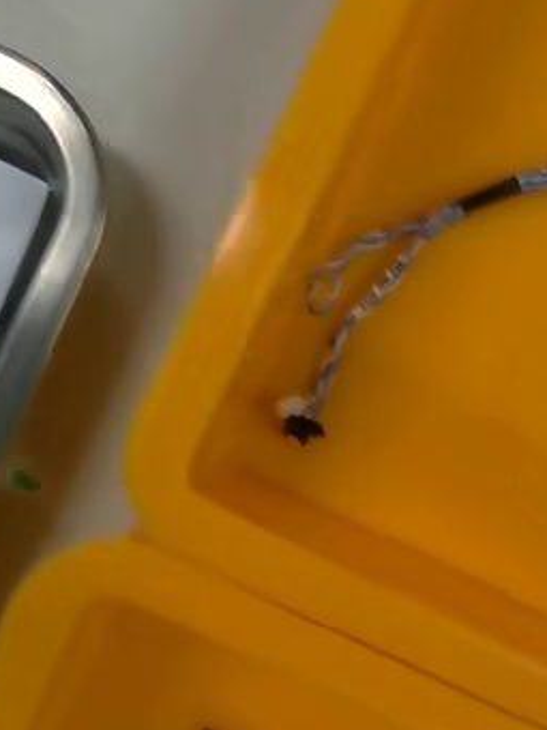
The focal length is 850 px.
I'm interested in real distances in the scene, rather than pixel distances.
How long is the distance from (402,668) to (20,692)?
94mm

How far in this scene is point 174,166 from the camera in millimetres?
276

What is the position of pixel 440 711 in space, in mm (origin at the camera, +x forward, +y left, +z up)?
(199, -42, -86)

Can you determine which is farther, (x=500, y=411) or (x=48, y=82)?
(x=500, y=411)

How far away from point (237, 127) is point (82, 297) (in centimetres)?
7.1

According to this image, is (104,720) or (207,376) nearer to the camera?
(207,376)

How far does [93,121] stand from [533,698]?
0.212m

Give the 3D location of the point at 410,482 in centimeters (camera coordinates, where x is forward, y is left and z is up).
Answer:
(26.6, -4.4, -3.7)

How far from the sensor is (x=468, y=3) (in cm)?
27.2

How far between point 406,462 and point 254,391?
0.053m

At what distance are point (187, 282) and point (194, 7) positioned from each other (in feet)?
0.273

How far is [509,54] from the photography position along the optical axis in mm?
271

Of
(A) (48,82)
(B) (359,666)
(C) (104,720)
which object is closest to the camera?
(B) (359,666)

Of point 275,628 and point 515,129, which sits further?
point 515,129

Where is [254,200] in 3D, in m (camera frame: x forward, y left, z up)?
(0.207, 0.004, 0.038)

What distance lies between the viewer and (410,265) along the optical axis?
0.873 feet

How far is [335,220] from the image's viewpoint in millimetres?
267

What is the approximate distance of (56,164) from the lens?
0.818 ft

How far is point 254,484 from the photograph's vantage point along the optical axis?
258mm

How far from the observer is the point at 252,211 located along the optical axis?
0.679 ft

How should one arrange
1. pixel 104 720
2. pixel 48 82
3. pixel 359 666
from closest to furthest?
pixel 359 666
pixel 48 82
pixel 104 720

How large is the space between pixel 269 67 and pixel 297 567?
6.23 inches

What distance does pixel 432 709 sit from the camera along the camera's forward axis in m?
0.199
